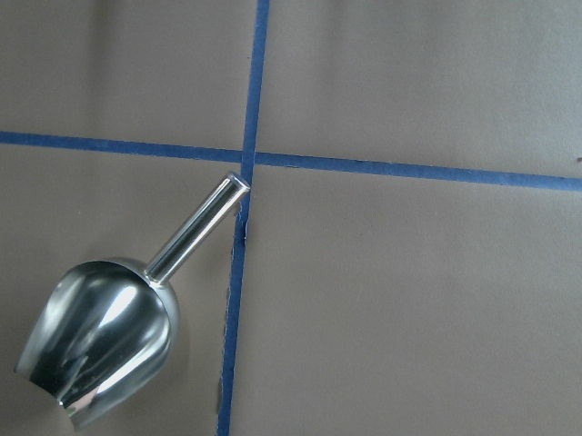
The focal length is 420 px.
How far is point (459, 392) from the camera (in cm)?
33.0
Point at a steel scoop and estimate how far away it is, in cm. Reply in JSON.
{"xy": [102, 338], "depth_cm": 30.8}
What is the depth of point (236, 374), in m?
0.338
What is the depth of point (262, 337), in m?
0.337
